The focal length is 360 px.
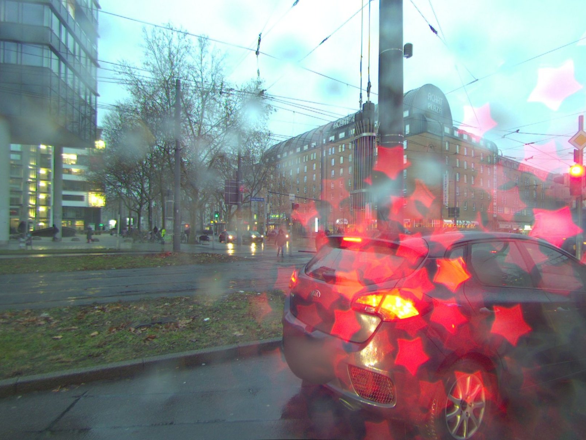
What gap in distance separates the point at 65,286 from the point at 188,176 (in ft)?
86.1

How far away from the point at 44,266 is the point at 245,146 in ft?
86.3

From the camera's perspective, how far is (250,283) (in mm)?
10268

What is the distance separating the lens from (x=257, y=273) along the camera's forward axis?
1234cm

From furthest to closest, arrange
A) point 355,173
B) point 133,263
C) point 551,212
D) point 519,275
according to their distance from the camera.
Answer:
point 551,212 > point 133,263 > point 355,173 > point 519,275

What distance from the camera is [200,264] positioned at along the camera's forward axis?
49.2 ft

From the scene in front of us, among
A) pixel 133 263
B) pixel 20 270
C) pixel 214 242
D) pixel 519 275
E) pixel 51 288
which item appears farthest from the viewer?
pixel 214 242

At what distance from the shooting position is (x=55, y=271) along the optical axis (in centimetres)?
1245

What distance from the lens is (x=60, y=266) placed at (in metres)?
13.6

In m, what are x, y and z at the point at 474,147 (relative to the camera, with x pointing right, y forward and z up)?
(39.82, 78.62, 15.38)

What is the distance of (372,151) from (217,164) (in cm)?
3229

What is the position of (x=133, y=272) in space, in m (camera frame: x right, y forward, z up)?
(-5.39, 12.27, -1.72)

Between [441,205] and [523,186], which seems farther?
[441,205]

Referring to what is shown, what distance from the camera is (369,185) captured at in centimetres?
608

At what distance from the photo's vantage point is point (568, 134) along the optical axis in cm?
1002

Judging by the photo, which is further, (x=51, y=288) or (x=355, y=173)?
(x=51, y=288)

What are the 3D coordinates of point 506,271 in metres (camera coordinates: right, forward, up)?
(1.80, 3.01, -0.41)

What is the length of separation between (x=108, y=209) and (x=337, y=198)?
7590cm

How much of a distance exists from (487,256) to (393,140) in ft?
11.1

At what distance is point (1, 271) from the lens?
40.5ft

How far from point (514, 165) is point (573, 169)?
22877 millimetres

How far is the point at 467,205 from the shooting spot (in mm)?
76653

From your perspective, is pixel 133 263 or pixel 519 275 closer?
pixel 519 275
